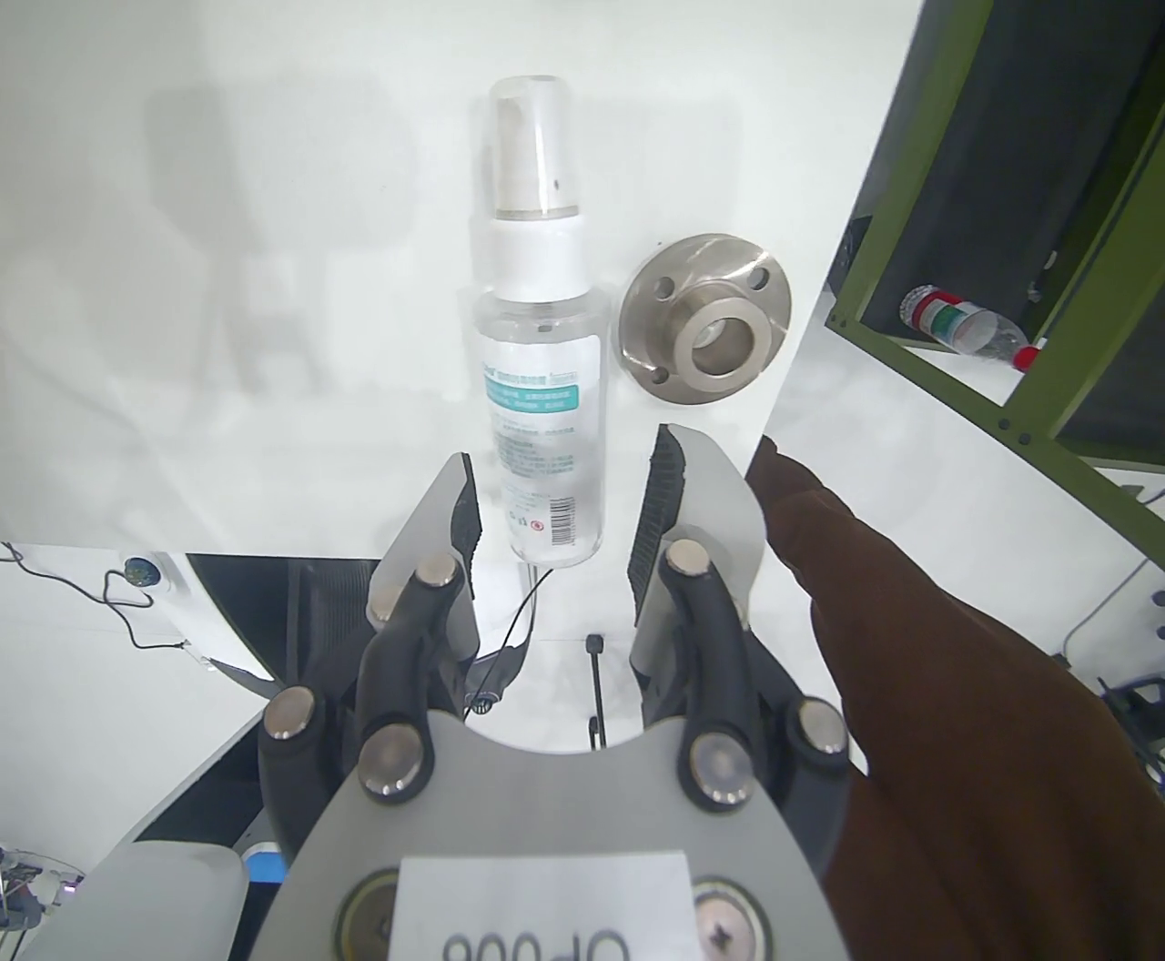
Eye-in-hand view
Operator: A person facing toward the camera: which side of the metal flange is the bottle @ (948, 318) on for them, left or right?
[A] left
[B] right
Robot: A
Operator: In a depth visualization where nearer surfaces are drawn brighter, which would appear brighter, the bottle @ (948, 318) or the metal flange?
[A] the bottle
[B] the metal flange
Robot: B
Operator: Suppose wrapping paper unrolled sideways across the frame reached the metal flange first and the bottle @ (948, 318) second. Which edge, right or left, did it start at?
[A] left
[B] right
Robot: A
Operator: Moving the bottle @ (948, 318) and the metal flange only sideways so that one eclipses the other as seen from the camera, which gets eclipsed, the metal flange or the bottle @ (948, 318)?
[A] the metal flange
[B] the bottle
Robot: B
